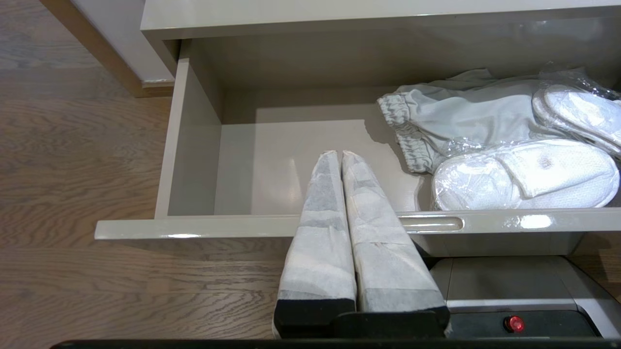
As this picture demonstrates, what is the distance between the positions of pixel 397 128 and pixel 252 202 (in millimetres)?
267

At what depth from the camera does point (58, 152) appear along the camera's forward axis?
3.419 ft

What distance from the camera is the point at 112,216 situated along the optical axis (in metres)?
0.954

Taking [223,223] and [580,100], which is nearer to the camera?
[223,223]

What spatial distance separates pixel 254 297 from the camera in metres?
0.848

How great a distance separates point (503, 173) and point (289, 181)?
32.9cm

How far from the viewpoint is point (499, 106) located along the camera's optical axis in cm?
50.8

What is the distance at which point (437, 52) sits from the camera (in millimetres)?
482

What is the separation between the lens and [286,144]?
0.556 meters

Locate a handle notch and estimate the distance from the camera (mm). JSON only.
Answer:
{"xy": [430, 223], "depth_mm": 294}

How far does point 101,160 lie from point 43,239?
0.290 metres

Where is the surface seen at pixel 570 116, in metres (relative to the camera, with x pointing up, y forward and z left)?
(0.097, 0.480, -0.398)

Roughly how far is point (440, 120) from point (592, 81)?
0.942ft

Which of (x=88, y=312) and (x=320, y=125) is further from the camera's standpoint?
(x=88, y=312)

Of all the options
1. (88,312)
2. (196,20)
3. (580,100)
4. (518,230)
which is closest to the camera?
(518,230)

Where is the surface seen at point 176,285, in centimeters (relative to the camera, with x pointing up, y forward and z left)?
(-29.5, 87.2, 37.4)

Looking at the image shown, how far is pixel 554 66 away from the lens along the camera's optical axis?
517 mm

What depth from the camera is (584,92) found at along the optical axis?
501mm
